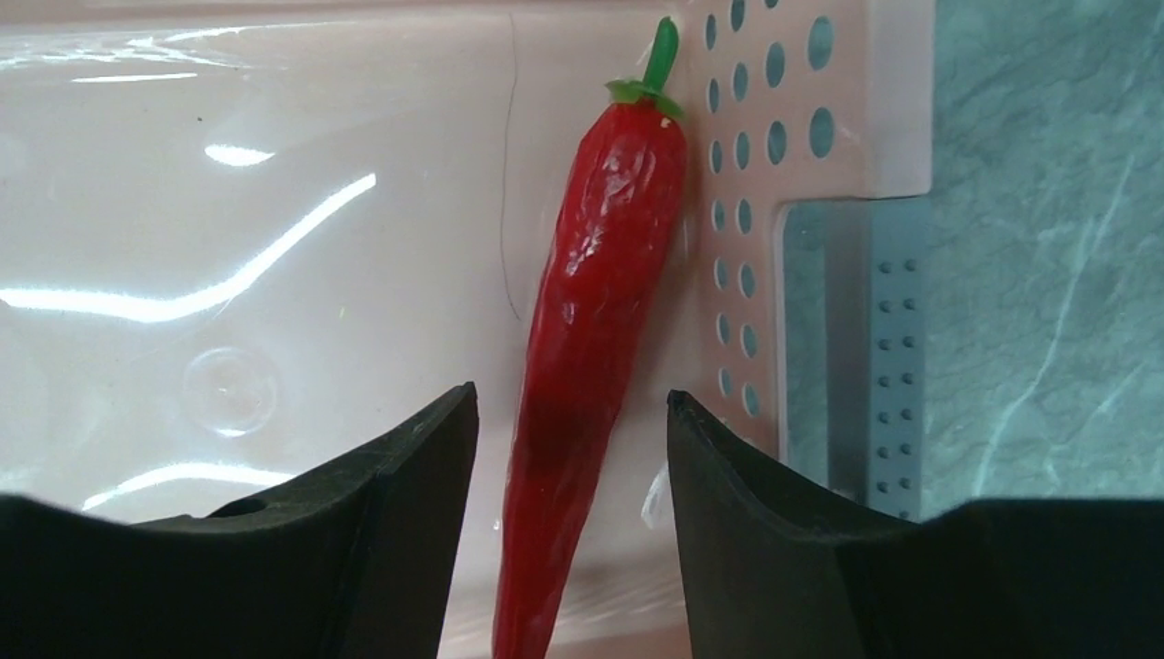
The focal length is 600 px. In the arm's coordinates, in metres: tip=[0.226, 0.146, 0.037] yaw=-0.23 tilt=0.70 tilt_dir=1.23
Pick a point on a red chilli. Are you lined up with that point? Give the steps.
Red chilli: pixel (623, 186)
Where the gripper would land if it went straight down: (569, 399)
Offset right in the image ≈ 0.013 m
Offset up in the image ≈ 0.052 m
Image right, in the arm's axes = (cos(yaw), sin(yaw)) = (cos(-0.23), sin(-0.23)) = (0.974, -0.228)
Image up, in the arm's axes = (-sin(yaw), cos(yaw)) = (0.228, 0.974)
Move = offset right * image right + offset up * image up = 0.013 * (0.974, -0.228) + 0.052 * (0.228, 0.974) = (0.025, 0.048) m
New position = tip + move = (0.226, 0.146) + (0.025, 0.048) = (0.251, 0.194) m
Length of the move = sqrt(0.025^2 + 0.048^2) = 0.054 m
Lined up (within 0.02 m)? 0.054 >= 0.02, so no
